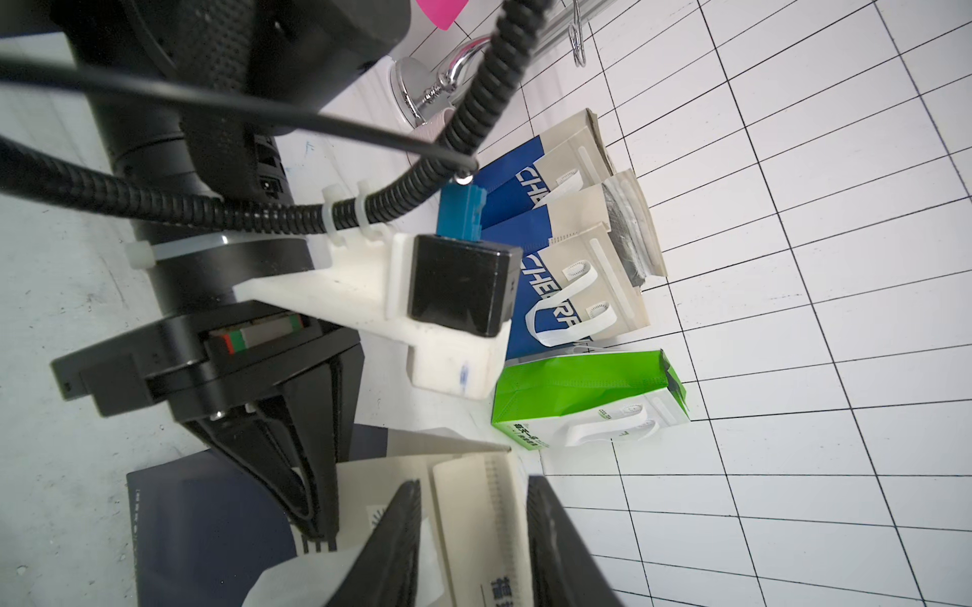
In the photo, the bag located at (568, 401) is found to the right of the gripper.
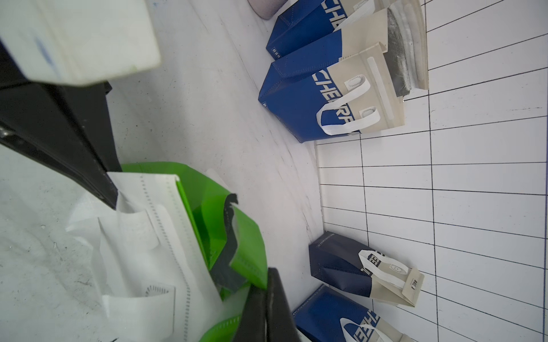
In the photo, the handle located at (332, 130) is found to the right of the gripper.
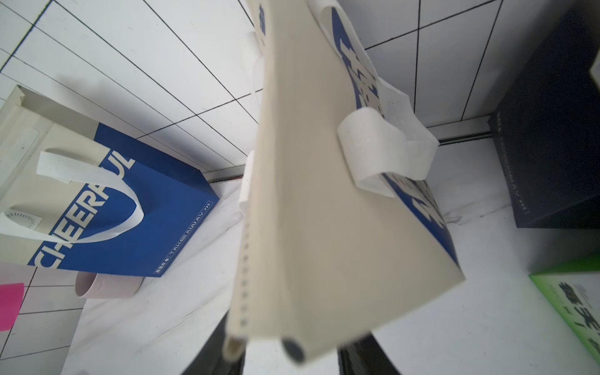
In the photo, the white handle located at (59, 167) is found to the left of the gripper.
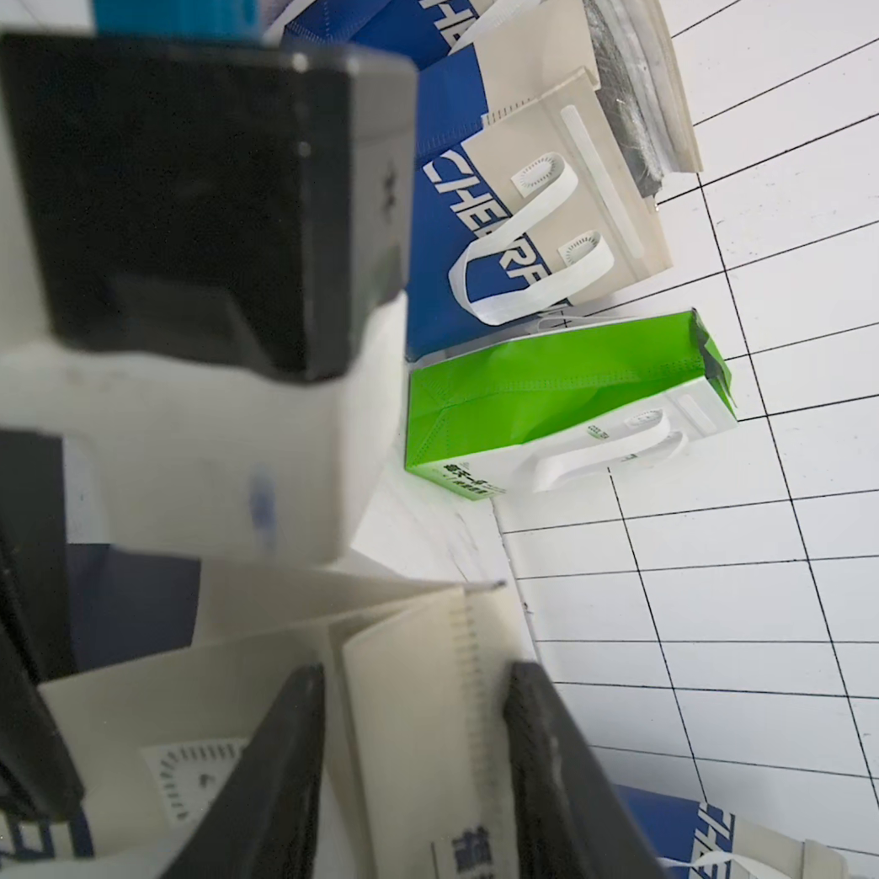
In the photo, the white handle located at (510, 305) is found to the right of the gripper.
